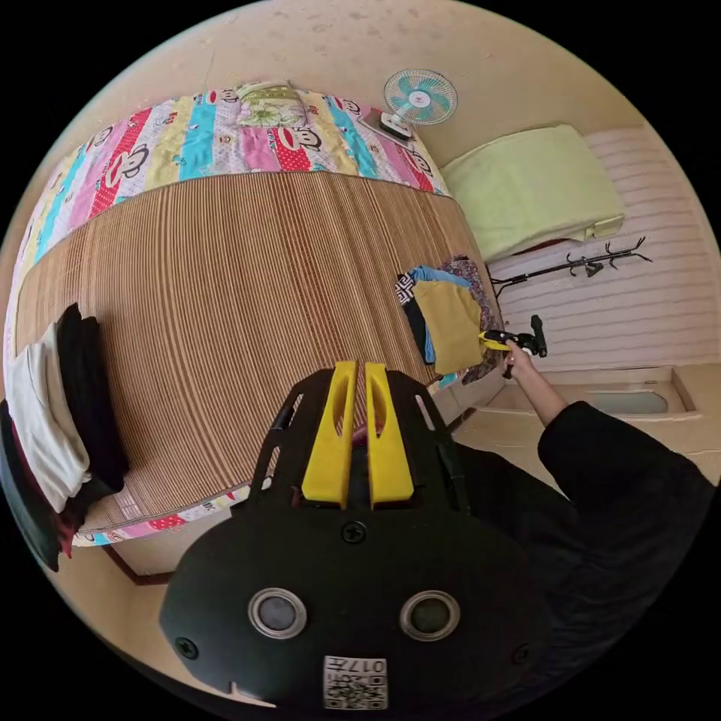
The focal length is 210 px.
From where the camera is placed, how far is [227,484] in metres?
0.358

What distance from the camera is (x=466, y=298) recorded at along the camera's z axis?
642 mm

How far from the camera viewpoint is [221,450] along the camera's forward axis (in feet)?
1.177

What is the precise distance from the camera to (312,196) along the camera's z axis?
0.452 metres

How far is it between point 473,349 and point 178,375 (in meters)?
0.797

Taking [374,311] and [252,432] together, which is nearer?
[252,432]

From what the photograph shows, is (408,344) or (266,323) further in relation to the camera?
(408,344)

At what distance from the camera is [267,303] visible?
408mm

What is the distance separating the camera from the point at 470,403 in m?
1.780

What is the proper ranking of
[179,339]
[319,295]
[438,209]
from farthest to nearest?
[438,209] > [319,295] > [179,339]

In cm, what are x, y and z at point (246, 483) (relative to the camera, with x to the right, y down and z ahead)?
(-26.1, 25.4, 38.3)

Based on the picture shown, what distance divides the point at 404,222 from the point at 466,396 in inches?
62.07

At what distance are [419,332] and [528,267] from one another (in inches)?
74.46

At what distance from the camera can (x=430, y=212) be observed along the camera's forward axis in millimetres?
678

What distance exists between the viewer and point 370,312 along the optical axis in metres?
0.537

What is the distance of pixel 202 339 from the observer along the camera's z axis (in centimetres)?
33.3

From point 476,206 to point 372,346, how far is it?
1642 mm

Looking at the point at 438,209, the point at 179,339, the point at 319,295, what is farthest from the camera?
the point at 438,209

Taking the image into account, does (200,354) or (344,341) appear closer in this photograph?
(200,354)

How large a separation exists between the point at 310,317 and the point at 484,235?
167.8 cm

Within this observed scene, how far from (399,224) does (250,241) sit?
18.46 inches

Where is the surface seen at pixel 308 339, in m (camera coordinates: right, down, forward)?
(-0.127, -0.066, 0.461)

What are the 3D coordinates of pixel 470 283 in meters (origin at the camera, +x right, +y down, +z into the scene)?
(0.389, -0.312, 0.683)
